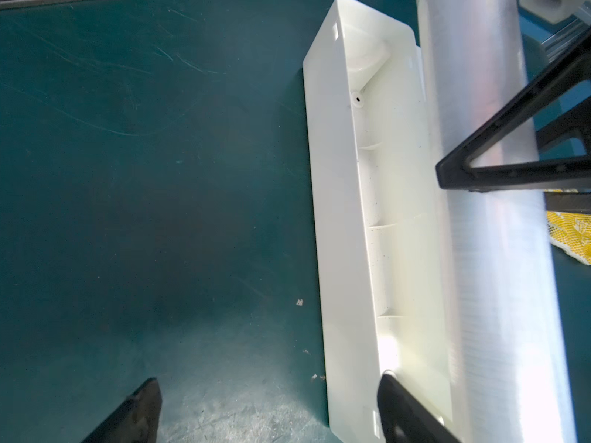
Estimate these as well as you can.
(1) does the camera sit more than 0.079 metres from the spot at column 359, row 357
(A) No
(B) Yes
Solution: B
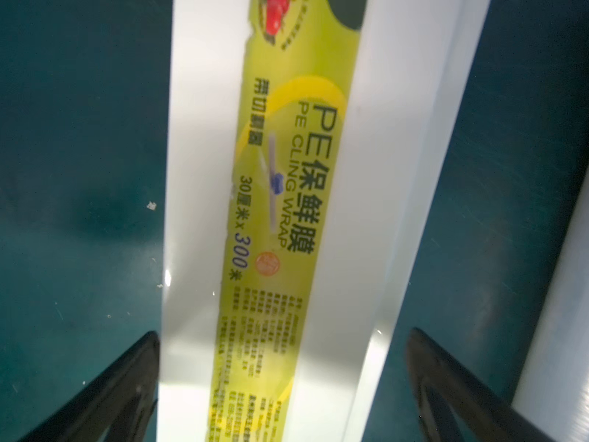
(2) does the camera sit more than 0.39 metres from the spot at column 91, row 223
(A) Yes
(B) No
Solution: B
